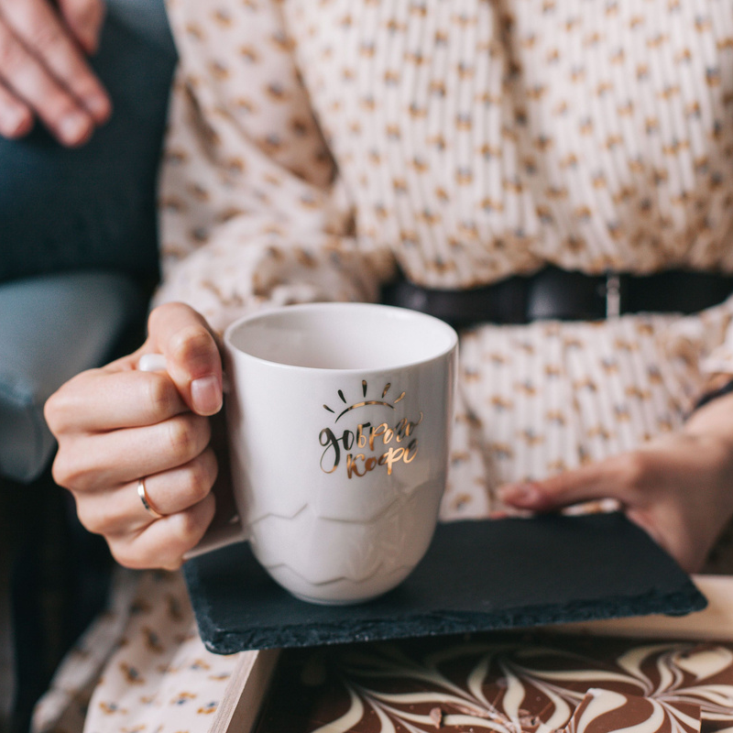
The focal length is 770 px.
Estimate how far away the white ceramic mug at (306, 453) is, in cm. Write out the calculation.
Opposite edges: (321, 302), (321, 604)
Actual size ≈ 14.8 cm
Size in the image = 604 - 302 = 302 px
Depth = focal length · actual size / size in the image = 770 · 14.8 / 302 = 37.7 cm
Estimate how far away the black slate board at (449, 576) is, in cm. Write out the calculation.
Opposite edges: (190, 602), (673, 559)
Actual size ≈ 26.5 cm
Size in the image = √((673 - 190)² + (602 - 559)²) = 485 px
Depth = focal length · actual size / size in the image = 770 · 26.5 / 485 = 42.1 cm
